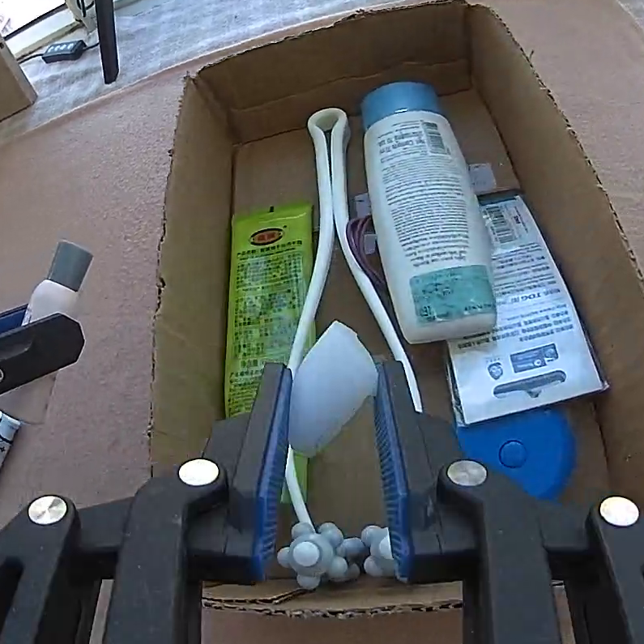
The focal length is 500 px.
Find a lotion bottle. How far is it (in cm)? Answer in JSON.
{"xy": [434, 244], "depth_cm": 19.5}
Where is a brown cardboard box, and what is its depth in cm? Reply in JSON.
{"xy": [240, 152], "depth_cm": 30.2}
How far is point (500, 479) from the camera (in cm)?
7.6
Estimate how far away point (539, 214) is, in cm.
22.4
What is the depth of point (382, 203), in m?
0.21
